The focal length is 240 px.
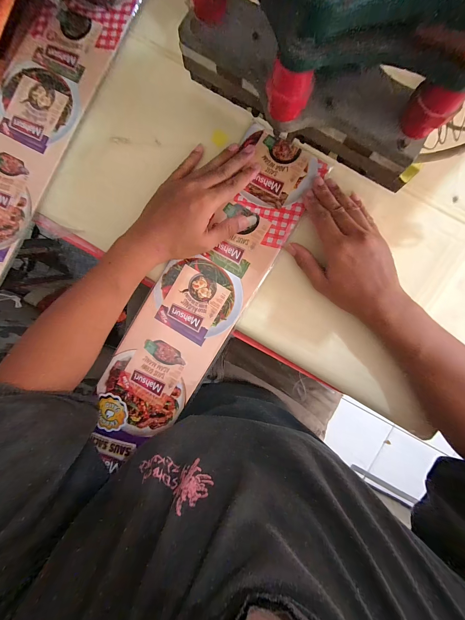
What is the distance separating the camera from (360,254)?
0.895 ft

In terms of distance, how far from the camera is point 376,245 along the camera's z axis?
0.910 feet

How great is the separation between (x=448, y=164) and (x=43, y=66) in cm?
57.0

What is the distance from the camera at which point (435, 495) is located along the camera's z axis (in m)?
0.28

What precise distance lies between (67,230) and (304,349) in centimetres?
37.9

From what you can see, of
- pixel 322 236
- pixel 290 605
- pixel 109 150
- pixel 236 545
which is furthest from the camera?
pixel 109 150

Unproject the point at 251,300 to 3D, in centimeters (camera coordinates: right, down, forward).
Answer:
(2.6, -1.4, 33.1)

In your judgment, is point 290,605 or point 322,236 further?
point 322,236

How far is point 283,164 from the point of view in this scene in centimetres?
33.0

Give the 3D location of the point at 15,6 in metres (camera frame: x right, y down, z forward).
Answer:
(-0.302, -0.422, 0.334)

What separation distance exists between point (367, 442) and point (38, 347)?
136.1cm

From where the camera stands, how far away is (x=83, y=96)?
13.18 inches

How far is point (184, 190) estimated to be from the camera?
11.84 inches

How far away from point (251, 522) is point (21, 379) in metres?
0.28

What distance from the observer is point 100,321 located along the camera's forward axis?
305 millimetres

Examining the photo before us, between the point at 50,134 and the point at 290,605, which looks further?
the point at 50,134

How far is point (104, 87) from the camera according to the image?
0.34m

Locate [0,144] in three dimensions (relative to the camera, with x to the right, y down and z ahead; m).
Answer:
(-0.327, -0.234, 0.339)

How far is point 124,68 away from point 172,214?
0.780 feet

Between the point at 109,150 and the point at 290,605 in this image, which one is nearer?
the point at 290,605

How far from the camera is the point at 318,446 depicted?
0.30 m

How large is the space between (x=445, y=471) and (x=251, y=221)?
1.315 ft

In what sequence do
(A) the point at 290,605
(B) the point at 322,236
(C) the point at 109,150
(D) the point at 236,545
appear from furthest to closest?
(C) the point at 109,150 → (B) the point at 322,236 → (D) the point at 236,545 → (A) the point at 290,605
